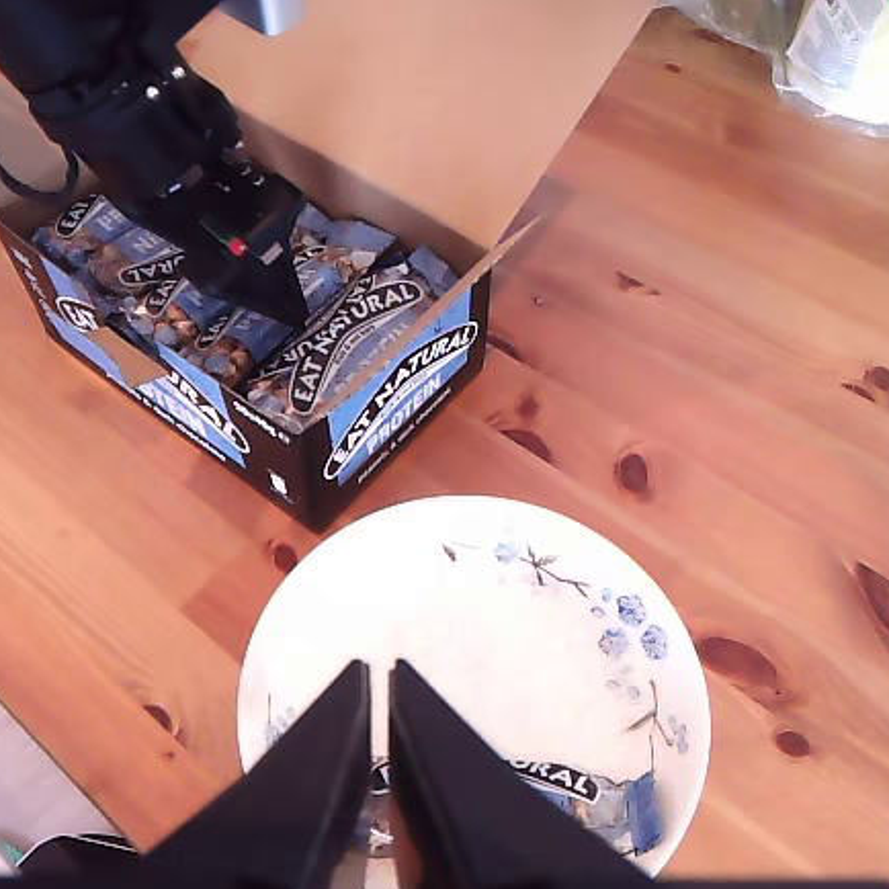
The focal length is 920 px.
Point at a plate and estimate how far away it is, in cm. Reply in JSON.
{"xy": [525, 617], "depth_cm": 43.6}
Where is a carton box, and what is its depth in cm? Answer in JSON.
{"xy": [416, 111], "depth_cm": 48.1}
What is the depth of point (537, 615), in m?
0.436
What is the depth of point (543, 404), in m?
0.514
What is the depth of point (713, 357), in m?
0.525
